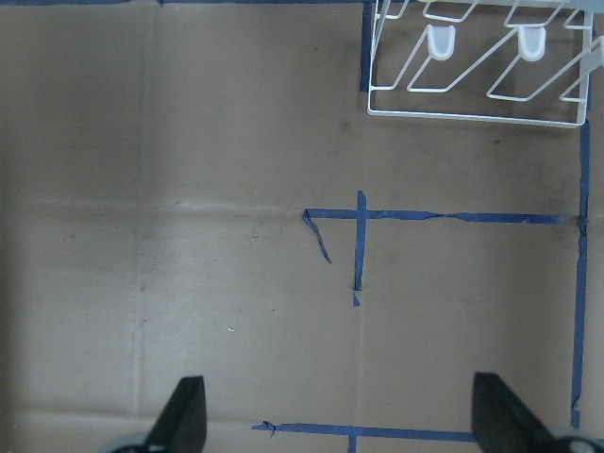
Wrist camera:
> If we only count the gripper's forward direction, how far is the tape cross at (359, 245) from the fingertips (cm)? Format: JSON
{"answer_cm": 32.8}
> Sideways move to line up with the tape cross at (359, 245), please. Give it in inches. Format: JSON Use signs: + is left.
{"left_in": -1.9}
